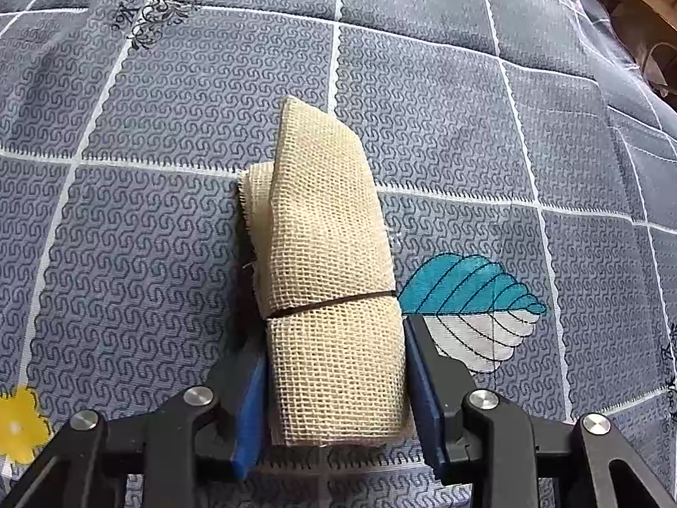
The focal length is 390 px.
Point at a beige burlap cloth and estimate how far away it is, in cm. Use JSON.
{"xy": [312, 206], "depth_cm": 10.8}
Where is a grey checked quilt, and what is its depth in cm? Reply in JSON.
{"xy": [119, 1], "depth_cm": 15.7}
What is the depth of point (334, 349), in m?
0.094
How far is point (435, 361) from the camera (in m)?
0.093
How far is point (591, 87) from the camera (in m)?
0.232
